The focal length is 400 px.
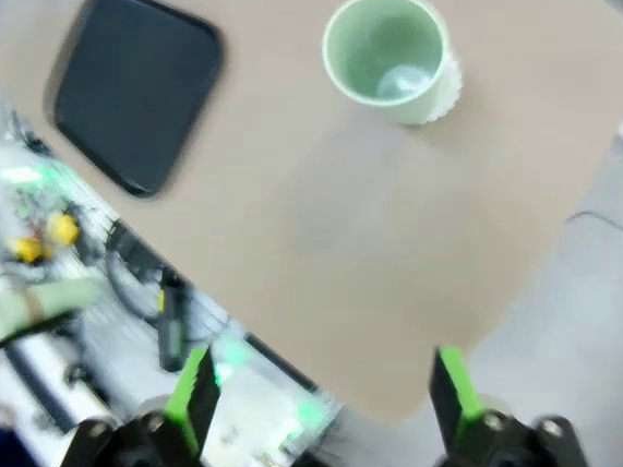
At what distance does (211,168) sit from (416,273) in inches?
11.09

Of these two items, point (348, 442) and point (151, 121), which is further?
point (348, 442)

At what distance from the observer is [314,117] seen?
1.420 ft

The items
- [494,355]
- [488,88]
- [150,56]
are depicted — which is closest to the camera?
[488,88]

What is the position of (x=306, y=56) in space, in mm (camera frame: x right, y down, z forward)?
(-7, -206, 426)

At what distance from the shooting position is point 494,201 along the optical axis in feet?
1.246

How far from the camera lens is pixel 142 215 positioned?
0.537m

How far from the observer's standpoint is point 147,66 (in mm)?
502

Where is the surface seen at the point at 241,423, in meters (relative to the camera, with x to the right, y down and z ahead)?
(-0.132, 0.356, 0.672)

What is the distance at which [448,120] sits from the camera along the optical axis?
386 millimetres

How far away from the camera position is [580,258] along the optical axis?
104.1cm

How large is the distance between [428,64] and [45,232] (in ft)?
3.056

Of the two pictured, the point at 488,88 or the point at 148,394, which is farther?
the point at 148,394

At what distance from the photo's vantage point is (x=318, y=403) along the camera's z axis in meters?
0.635

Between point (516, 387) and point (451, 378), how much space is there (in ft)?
4.337

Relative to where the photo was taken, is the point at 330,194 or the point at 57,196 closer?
the point at 330,194

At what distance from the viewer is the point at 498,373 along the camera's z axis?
3.854 ft

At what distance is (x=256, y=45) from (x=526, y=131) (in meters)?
0.327

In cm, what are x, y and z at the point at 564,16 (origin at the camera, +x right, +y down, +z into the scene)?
(27.9, -24.3, 32.4)

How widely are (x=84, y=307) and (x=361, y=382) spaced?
650mm

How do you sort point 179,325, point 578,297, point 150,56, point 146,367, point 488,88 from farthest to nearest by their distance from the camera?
point 578,297
point 146,367
point 179,325
point 150,56
point 488,88

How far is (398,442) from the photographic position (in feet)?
3.745

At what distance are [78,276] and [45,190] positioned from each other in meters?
0.232
